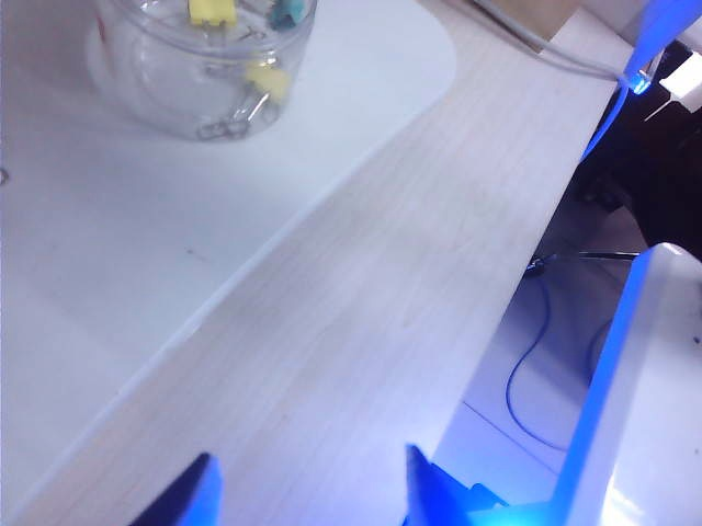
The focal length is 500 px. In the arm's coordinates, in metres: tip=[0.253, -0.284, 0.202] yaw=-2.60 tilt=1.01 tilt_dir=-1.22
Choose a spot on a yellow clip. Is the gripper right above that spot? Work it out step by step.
Yellow clip: at (269, 79)
Spot straight below the gripper: (231, 496)
Gap right in the picture ≈ -0.014 m (as if seen from straight overhead; perspective puts the point's pixel right of the landing spot)
Gap up in the picture ≈ 0.219 m
Picture right, in the arm's axes = (cos(yaw), sin(yaw)) = (cos(-2.60), sin(-2.60)) = (-0.857, -0.516)
Picture up, in the arm's axes = (-sin(yaw), cos(yaw)) = (0.516, -0.857)
Move = gap right · picture right + gap up · picture up = -0.014 · (-0.857, -0.516) + 0.219 · (0.516, -0.857) = (0.125, -0.180) m
Target = tip + move = (0.253, -0.284) + (0.125, -0.180) = (0.378, -0.464) m
Distance to move = √(0.125² + (-0.180)²) = 0.219 m
Lined up (within 0.02 m)? 0.219 ≥ 0.02, so no
